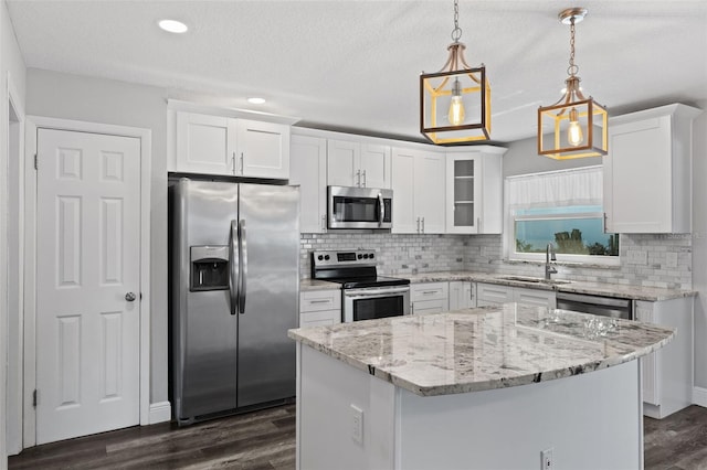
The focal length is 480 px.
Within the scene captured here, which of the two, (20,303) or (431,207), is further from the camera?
(431,207)

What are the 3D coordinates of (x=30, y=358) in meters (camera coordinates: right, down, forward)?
(-2.08, 0.79, 3.12)

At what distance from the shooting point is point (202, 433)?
3.34 meters

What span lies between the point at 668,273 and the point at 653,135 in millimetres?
1157

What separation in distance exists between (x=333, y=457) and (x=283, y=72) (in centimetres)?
243

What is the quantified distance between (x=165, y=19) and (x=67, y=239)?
1.66 meters

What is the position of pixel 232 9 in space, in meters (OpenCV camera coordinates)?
(-0.60, -1.11, 2.39)

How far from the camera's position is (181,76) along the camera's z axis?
3357 mm

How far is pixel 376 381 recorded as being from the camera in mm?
1670

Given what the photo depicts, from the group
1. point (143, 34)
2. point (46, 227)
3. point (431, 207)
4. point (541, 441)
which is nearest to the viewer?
point (541, 441)

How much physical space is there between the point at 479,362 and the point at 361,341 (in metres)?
0.52

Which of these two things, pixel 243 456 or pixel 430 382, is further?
pixel 243 456

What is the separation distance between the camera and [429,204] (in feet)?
17.6

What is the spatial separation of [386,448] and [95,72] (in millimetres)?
3055

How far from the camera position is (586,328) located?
2281 mm

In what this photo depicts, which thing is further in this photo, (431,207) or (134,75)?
(431,207)

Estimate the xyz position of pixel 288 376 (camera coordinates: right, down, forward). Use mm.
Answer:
(-515, 1131, 3859)

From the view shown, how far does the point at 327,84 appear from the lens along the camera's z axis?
354cm

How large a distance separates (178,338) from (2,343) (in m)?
1.22

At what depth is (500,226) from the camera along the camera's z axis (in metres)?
5.59

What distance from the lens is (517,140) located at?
18.0 ft

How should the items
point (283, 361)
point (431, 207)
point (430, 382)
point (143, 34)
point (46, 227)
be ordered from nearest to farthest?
point (430, 382) → point (143, 34) → point (46, 227) → point (283, 361) → point (431, 207)

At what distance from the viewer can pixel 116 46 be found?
284cm
